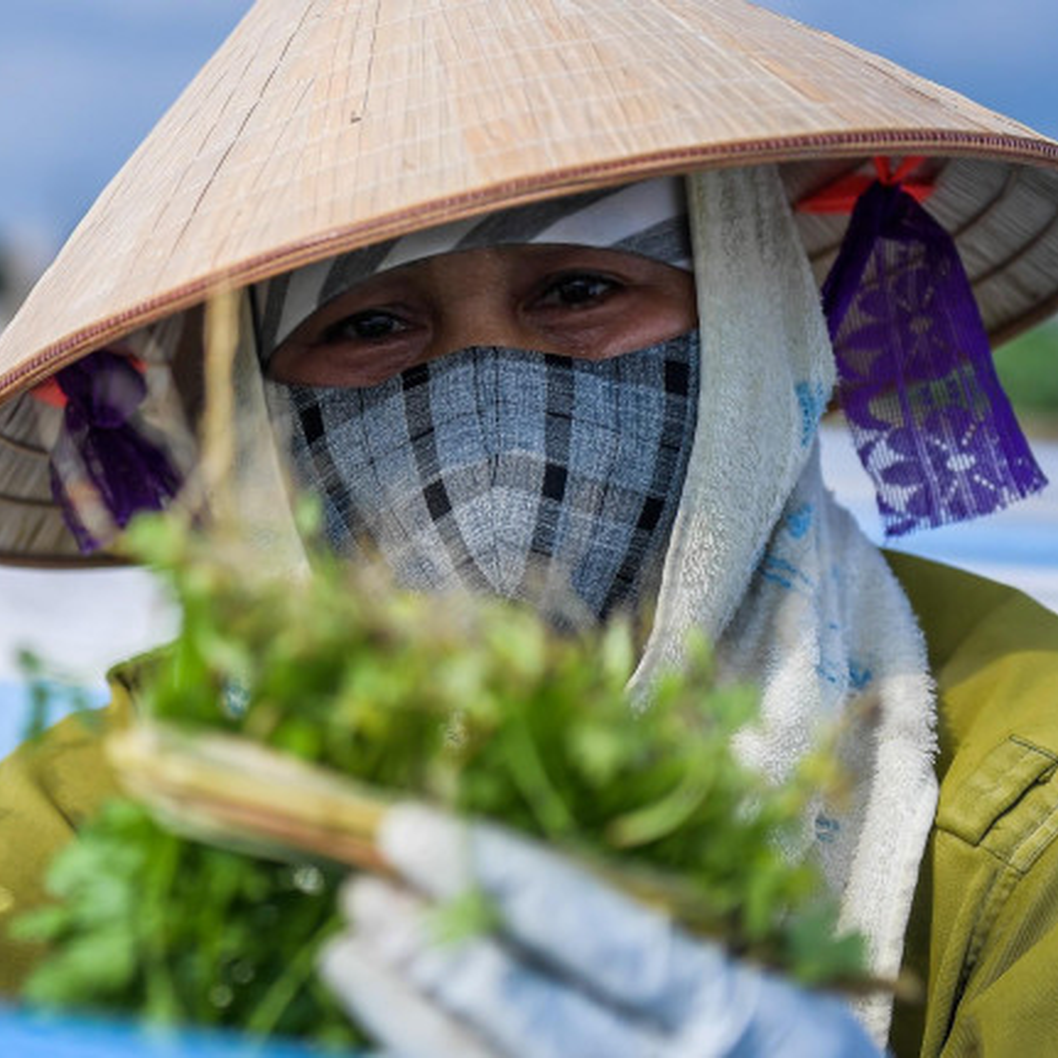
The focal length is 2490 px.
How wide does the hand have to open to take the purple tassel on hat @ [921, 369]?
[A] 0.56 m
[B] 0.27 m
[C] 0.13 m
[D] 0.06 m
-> D
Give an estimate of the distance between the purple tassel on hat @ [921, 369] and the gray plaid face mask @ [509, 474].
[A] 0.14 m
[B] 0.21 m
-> B
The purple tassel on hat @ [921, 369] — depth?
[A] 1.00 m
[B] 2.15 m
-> A
